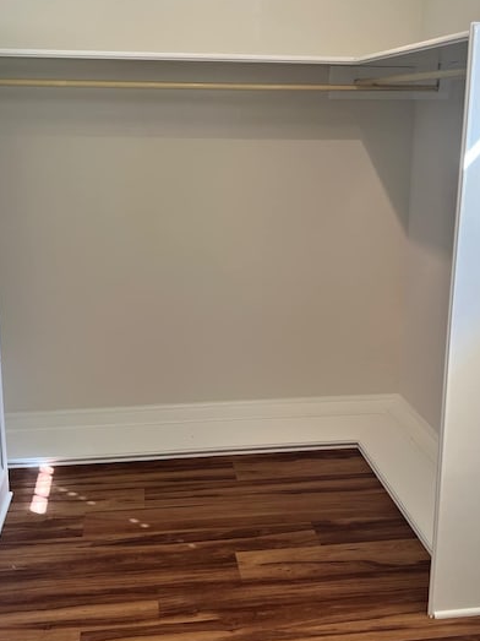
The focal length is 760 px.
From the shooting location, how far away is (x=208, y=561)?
2627 millimetres

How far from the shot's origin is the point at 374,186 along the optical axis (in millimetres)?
3519

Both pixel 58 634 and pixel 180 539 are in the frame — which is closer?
pixel 58 634

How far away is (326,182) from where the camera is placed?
11.4 feet

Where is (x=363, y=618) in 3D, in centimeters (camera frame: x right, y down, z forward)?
(38, 91, 235)

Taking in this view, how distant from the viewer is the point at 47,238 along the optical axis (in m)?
3.35

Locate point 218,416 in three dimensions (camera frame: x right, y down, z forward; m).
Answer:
(-0.10, 0.45, 3.64)

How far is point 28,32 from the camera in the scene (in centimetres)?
311

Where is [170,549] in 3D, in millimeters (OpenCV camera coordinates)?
(-241, 800, 2699)

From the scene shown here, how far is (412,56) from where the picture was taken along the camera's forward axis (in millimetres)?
2801

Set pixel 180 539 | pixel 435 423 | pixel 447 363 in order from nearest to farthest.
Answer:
1. pixel 447 363
2. pixel 180 539
3. pixel 435 423

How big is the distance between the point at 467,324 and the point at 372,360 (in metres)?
1.62

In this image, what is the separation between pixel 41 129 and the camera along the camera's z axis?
3.24 m

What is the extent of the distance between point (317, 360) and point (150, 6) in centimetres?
177

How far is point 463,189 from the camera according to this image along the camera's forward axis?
6.63ft

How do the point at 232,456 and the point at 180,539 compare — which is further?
the point at 232,456

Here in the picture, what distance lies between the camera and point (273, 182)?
3.44m

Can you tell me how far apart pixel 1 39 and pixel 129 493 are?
75.3 inches

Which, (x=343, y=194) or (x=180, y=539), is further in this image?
(x=343, y=194)

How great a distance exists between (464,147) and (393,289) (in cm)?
171

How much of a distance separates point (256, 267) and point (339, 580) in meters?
1.51

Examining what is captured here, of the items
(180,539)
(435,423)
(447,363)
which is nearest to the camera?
(447,363)

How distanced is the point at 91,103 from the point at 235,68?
64 cm
